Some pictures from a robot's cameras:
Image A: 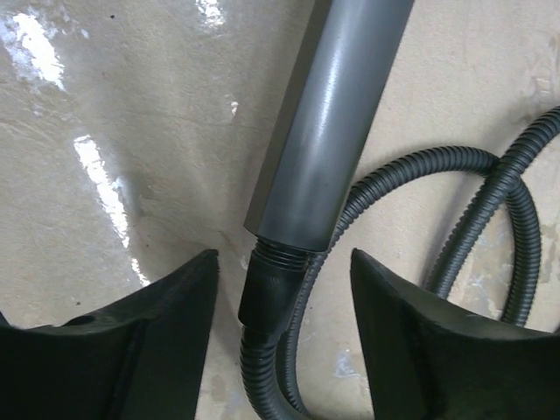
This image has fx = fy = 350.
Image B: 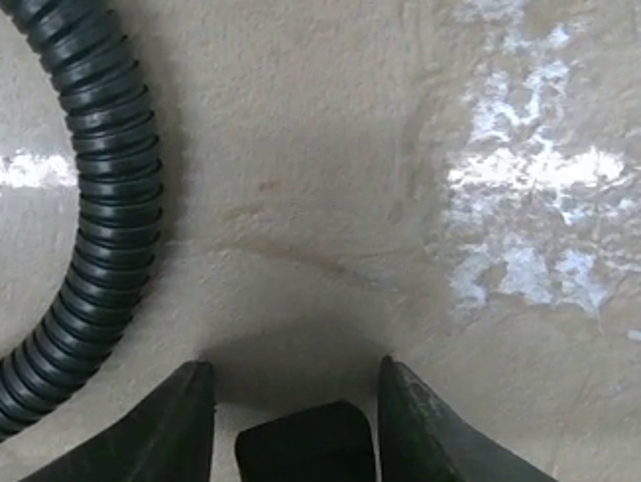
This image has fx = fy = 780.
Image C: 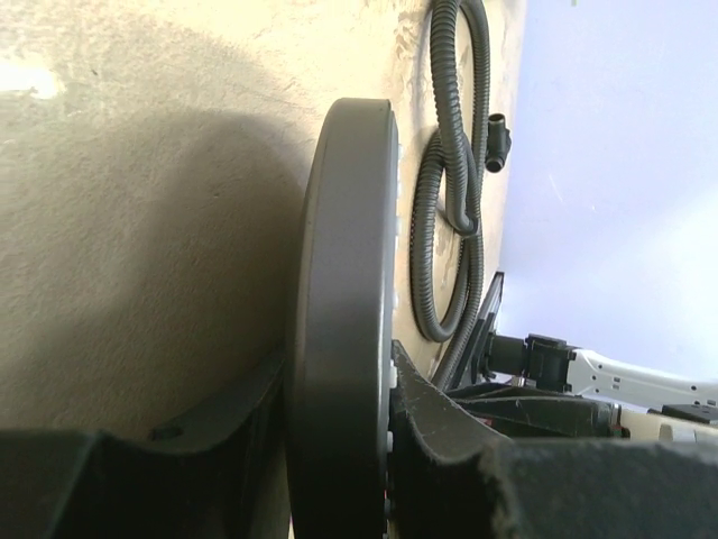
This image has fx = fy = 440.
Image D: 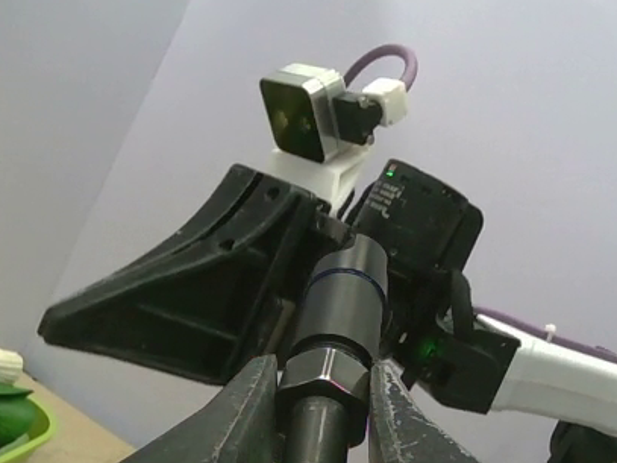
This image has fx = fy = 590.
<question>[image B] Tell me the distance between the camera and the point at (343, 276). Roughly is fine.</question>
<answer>14 centimetres</answer>
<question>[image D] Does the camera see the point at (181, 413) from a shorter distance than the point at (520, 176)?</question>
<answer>no</answer>
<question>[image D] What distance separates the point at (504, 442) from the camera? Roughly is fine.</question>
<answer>78 centimetres</answer>
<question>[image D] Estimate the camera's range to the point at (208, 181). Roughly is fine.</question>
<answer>96 centimetres</answer>
